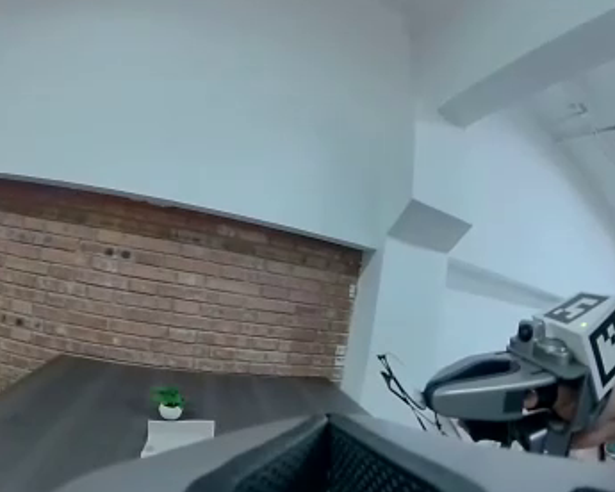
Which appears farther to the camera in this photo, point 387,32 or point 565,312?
point 387,32

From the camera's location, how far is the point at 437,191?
1134mm

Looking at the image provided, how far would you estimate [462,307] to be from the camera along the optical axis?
1.565 m

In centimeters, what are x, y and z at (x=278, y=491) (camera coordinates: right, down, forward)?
(-1.0, 7.6, 6.4)

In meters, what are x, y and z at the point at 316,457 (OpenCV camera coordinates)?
(0.003, 0.081, 0.085)

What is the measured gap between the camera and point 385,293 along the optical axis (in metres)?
1.173

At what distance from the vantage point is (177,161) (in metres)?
0.991

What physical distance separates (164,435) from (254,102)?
1.240m

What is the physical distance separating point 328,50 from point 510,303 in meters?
2.132

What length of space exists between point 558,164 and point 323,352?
297.5 cm

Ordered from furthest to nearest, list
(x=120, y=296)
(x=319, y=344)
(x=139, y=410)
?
(x=319, y=344)
(x=120, y=296)
(x=139, y=410)

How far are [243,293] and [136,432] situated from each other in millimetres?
704

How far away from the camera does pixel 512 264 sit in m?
1.610

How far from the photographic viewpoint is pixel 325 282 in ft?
4.240

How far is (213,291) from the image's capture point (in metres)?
1.114

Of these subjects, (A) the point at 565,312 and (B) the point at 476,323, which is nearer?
(A) the point at 565,312

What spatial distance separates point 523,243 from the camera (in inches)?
66.38

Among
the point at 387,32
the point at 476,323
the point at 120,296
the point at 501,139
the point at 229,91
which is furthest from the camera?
the point at 501,139

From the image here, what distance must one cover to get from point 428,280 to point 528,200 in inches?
54.42

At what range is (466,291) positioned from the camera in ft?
5.189

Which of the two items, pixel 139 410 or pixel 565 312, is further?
pixel 139 410

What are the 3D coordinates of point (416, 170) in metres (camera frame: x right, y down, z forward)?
(0.463, -0.335, 1.105)

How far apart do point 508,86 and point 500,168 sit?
92.7cm
